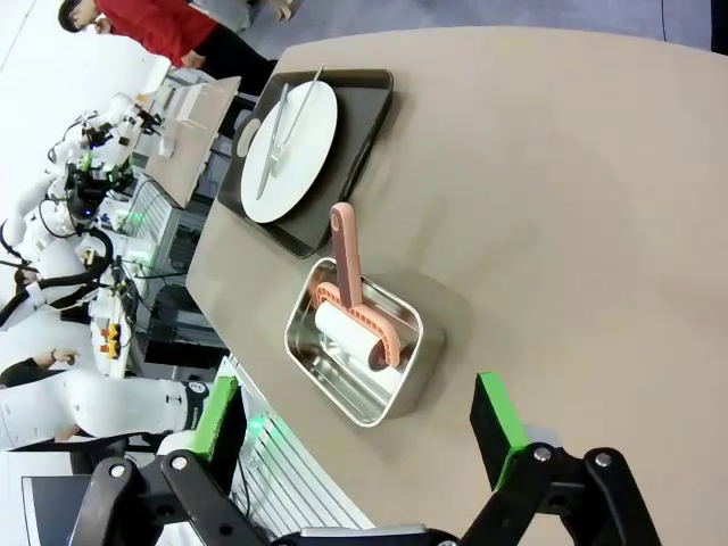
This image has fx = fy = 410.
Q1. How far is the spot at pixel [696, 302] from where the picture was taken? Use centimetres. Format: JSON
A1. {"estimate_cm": 24.4}

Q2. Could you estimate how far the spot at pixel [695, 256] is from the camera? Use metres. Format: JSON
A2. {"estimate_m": 0.250}

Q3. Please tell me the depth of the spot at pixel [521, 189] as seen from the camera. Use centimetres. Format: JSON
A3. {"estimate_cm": 37.5}

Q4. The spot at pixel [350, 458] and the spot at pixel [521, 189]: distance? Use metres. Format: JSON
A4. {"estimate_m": 0.348}

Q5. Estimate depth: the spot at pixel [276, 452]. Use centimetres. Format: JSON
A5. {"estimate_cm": 76.6}

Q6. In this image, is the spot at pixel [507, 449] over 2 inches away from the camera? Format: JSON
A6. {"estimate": true}

